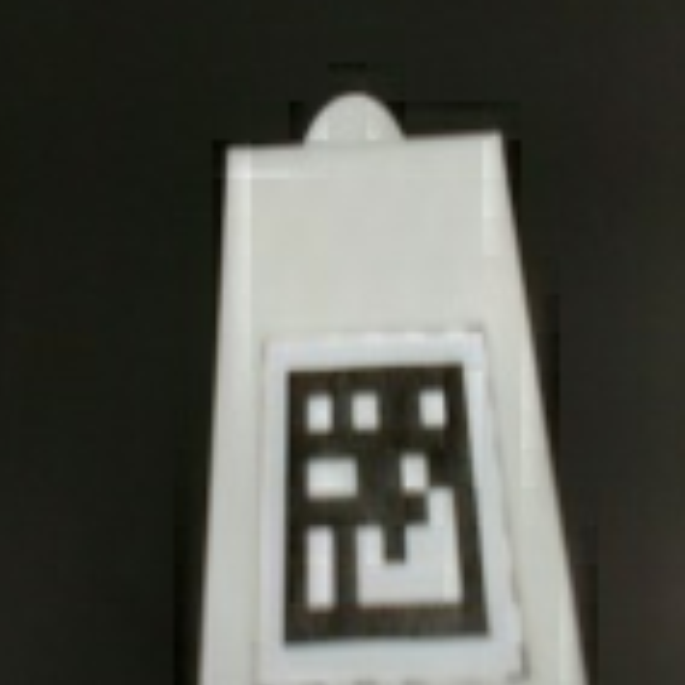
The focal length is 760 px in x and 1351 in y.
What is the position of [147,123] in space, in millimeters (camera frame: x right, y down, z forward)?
(-48, -30, 187)

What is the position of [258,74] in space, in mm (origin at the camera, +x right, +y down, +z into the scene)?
(-21, -37, 191)

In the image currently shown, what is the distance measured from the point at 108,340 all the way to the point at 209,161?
34mm

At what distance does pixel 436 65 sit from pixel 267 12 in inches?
1.72

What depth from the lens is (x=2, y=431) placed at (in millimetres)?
165

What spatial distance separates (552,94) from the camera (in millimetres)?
188

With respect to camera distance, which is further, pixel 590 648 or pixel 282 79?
pixel 282 79

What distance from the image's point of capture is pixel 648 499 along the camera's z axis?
158 millimetres

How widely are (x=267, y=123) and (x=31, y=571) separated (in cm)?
7.9

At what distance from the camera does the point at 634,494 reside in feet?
0.521

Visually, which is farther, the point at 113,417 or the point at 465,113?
the point at 465,113

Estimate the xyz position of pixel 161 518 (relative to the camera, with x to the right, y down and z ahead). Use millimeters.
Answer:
(-38, 21, 159)

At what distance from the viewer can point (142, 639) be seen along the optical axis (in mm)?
152

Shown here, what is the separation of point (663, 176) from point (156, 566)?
0.125 metres

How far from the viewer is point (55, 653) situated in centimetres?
15.1

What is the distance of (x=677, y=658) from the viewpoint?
15.0cm

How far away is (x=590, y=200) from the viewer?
0.588 ft

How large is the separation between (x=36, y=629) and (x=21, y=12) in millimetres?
94

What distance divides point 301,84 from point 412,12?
0.031 meters

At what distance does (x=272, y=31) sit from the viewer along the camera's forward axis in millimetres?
195
